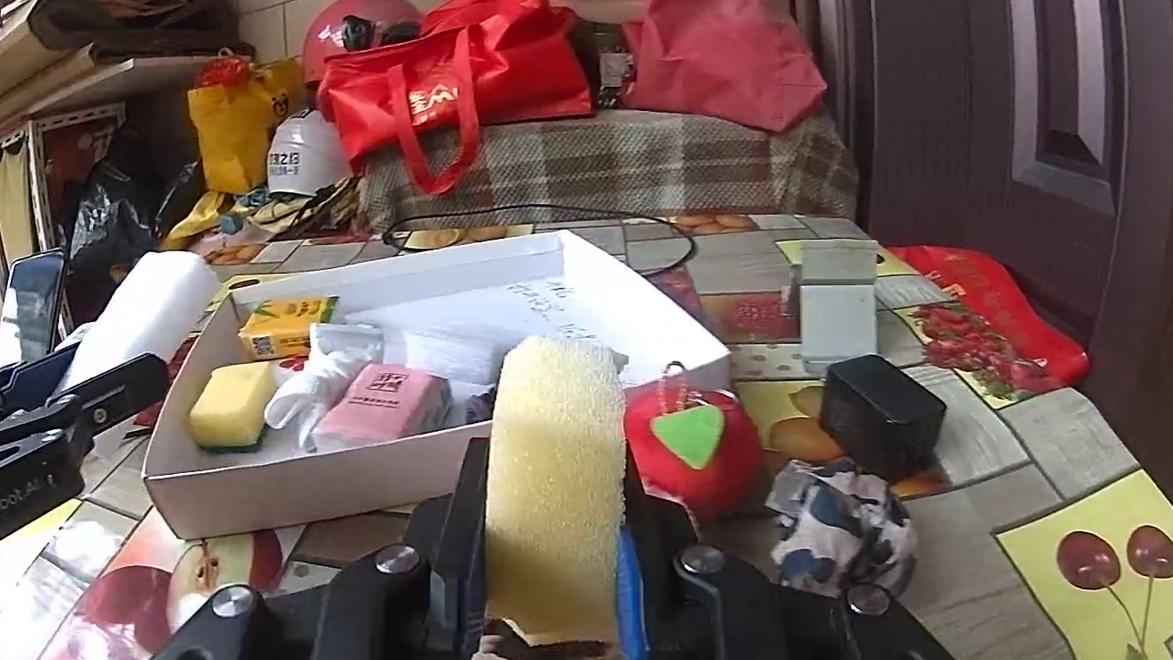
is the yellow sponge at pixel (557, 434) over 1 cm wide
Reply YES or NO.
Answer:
YES.
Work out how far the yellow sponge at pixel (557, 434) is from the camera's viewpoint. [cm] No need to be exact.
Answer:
9 cm.
